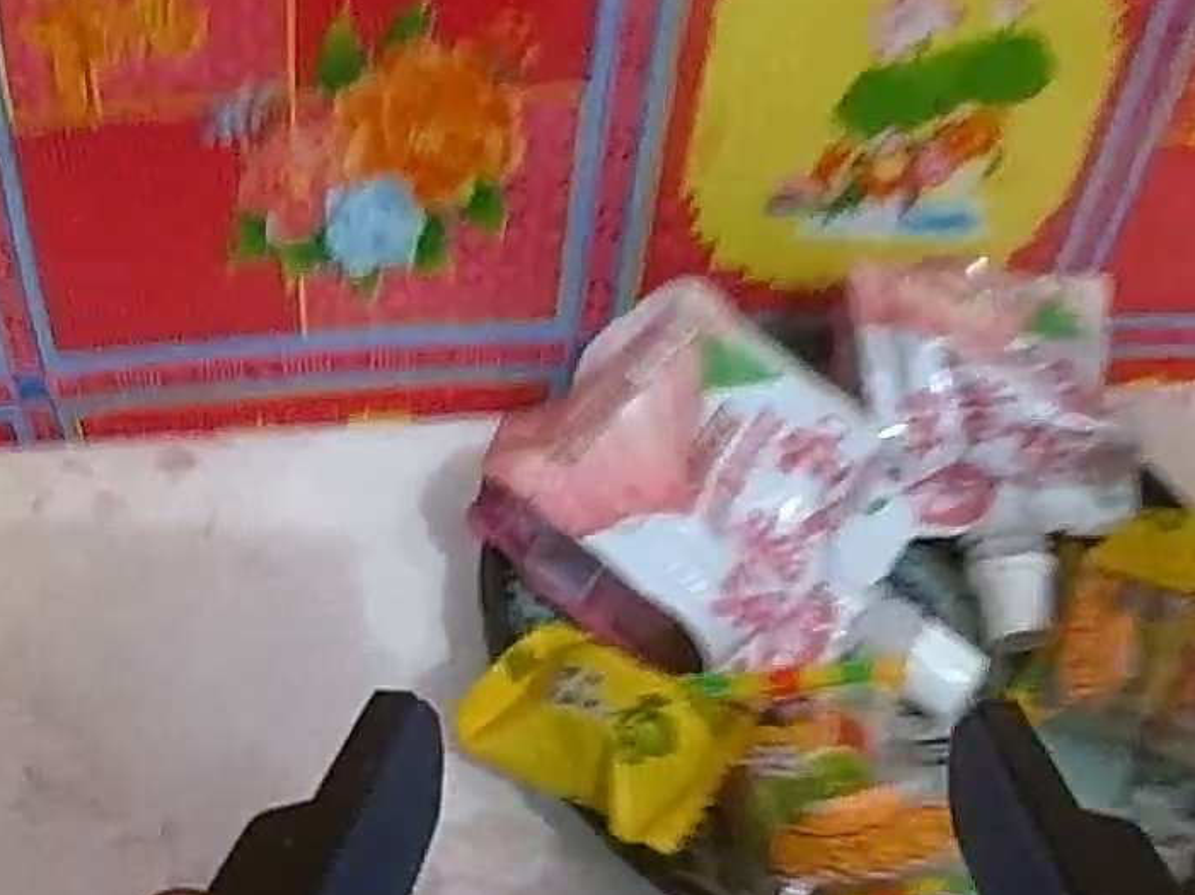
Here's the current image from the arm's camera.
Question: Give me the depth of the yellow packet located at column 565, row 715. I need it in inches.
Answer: Maybe 6.1 in.

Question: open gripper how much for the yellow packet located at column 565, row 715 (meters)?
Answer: About 0.024 m, judging by the image.

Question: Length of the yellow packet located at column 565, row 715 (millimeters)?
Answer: I'd guess 41 mm.

